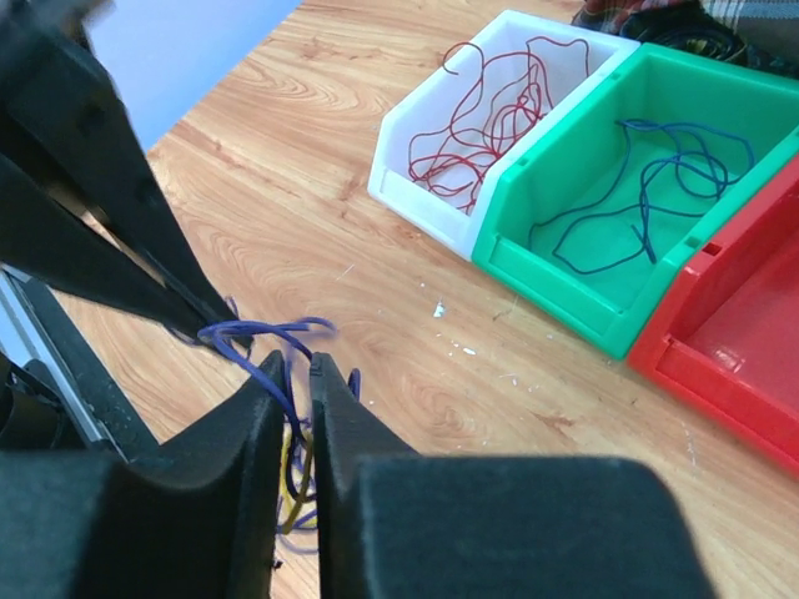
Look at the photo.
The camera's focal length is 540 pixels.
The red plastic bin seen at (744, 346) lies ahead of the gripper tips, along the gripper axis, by 9.9 cm.
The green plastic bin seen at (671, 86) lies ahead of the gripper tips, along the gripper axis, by 25.7 cm.
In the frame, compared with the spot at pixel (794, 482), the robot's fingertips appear higher.
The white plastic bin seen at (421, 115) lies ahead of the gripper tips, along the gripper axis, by 31.0 cm.
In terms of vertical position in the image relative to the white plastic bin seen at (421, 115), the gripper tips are further down.
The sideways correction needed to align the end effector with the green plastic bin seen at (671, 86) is 23.9 cm to the right.
